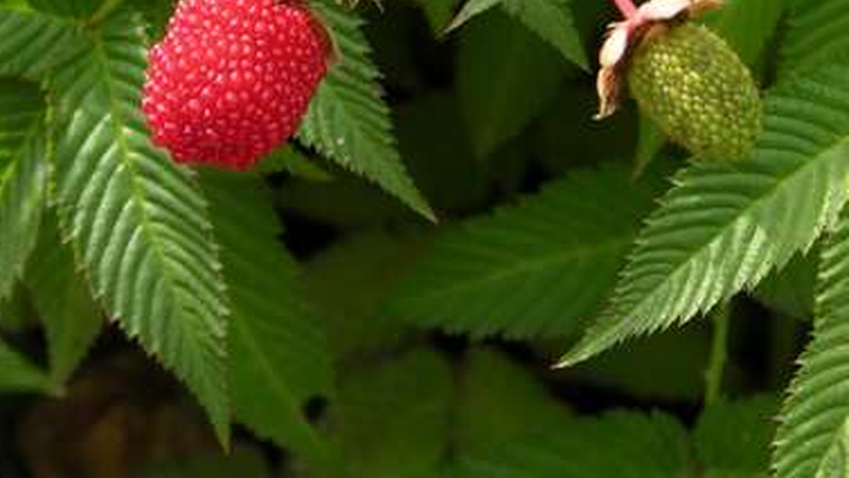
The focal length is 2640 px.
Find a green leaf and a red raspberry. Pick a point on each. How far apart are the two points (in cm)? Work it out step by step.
Green leaf: at (140, 215), depth ≈ 35.0 cm
Red raspberry: at (235, 66), depth ≈ 30.3 cm
Offset in the image plane ≈ 2.4 cm
Depth offset = 35.0 − 30.3 = 4.7 cm
Straight-line distance = √(offset in the image plane² + depth offset²) = √(2.4² + 4.7²) = 5.3 cm
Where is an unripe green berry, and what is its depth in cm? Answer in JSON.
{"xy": [696, 91], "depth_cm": 29.5}
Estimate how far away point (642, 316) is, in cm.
32.0
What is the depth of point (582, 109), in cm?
47.3
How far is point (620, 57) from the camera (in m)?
0.302
